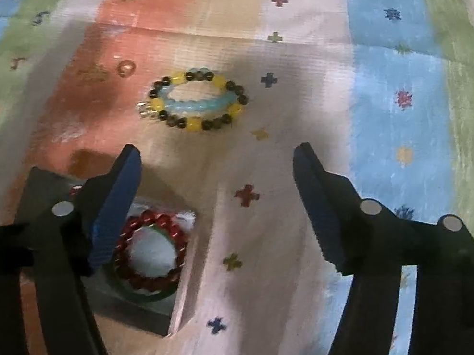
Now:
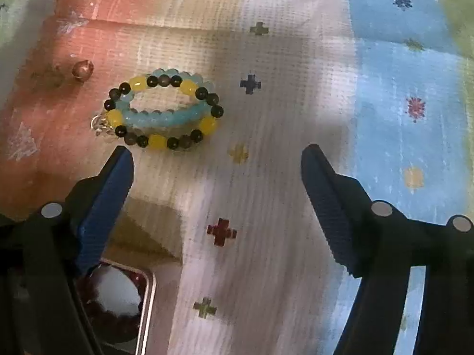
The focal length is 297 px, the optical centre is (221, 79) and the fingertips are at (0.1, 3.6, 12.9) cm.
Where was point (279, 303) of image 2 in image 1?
[297, 257]
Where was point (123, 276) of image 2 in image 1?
[160, 237]
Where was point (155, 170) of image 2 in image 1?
[192, 146]
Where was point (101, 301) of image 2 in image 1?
[134, 265]
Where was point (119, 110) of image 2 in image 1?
[161, 99]
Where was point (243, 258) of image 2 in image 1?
[266, 217]
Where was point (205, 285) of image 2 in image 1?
[233, 241]
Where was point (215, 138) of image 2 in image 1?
[241, 121]
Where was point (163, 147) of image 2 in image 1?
[198, 128]
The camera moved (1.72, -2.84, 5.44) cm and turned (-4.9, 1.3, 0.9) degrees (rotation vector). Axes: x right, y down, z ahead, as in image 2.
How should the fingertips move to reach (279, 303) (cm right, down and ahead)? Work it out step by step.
Match in image 1: (297, 257)
Lens distortion: too large to triangulate
Estimated depth: about 15.2 cm
Right of the camera: about 3.8 cm
Down from the camera: about 14.9 cm
From the fingertips = (right, down, depth) - fingertips = (3.8, 14.9, 15.2) - (0.1, 3.6, 12.9) = (3.7, 11.3, 2.3) cm
Between the fingers? no
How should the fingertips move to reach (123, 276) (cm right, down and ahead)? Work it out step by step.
Match in image 1: (160, 237)
Lens distortion: too large to triangulate
Estimated depth: about 16.0 cm
Right of the camera: about -6.7 cm
Down from the camera: about 13.4 cm
From the fingertips = (right, down, depth) - fingertips = (-6.7, 13.4, 16.0) - (0.1, 3.6, 12.9) = (-6.8, 9.8, 3.1) cm
Between the fingers? no
